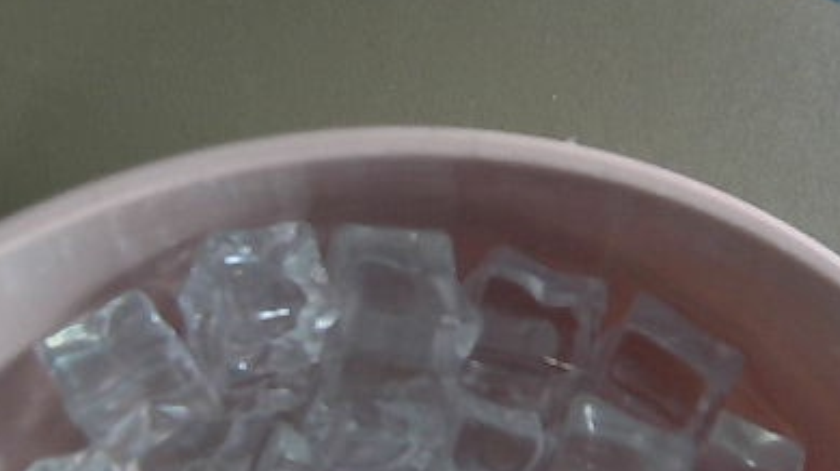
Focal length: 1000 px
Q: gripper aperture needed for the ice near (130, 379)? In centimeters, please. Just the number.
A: 2.0
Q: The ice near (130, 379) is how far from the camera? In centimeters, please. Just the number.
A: 16.0
